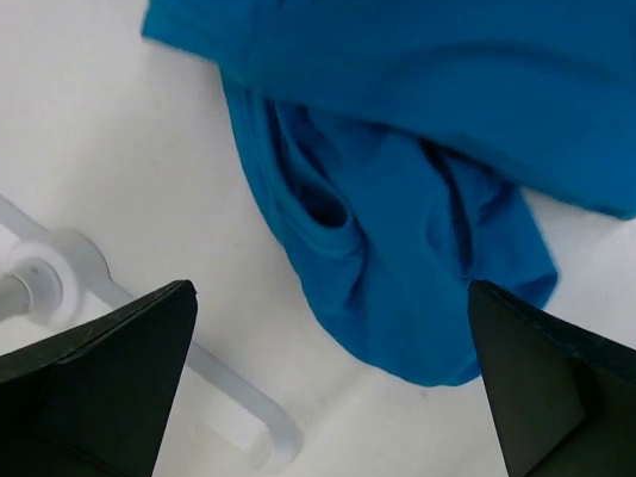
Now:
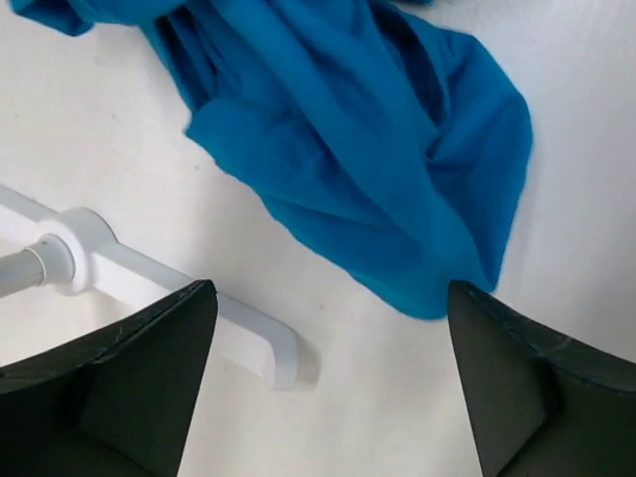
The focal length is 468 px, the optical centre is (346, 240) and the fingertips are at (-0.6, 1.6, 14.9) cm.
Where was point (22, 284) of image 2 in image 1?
[6, 314]
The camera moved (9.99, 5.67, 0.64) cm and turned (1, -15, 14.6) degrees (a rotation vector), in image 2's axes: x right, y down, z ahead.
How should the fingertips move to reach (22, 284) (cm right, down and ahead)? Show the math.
Match in image 1: (6, 314)
Lens distortion: small
Corrected for the turn = (6, 314) rotated by (-1, 15, -14.6) degrees = (190, 371)
Shift in x = 190 - 22 = 168 px
Pixels from centre = 190 - 346 = -156 px
Depth = (focal length · move right - pixels from centre · move ahead) / shift = (468 · 9.99 - (-156) · 0.64) / 168 = (4675.32 - (-99.84)) / 168 = 4775.16 / 168 = 28.4 cm
Right of the camera ≈ -20.0 cm
Down from the camera ≈ 2.7 cm
Offset = (right, down, depth) - fingertips = (-20.0, 2.7, 28.4) - (-0.6, 1.6, 14.9) = (-19.4, 1.1, 13.5) cm
Would closing now pinch that exact spot? no
